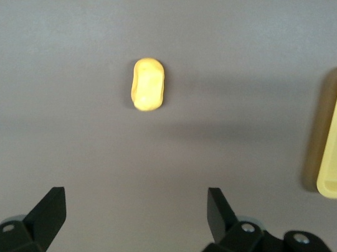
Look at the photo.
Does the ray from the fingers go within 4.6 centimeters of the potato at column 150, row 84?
no
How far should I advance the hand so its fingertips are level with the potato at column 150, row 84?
24.6 centimeters
